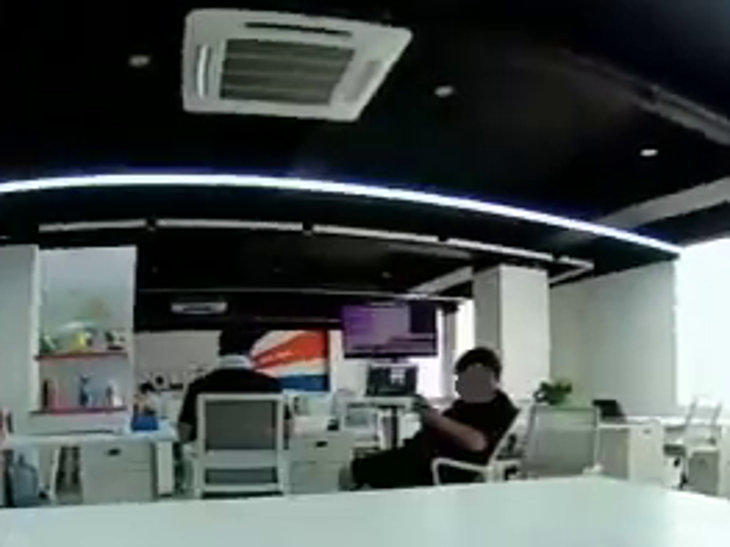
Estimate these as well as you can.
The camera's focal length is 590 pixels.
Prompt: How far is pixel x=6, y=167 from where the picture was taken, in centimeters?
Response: 354.8

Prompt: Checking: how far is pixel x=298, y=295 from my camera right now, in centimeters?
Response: 649.2

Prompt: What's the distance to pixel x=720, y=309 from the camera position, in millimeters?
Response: 4901

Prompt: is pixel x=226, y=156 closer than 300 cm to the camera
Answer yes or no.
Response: no

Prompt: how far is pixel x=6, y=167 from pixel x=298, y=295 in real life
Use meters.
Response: 3.607

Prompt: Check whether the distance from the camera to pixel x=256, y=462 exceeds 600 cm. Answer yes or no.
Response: no

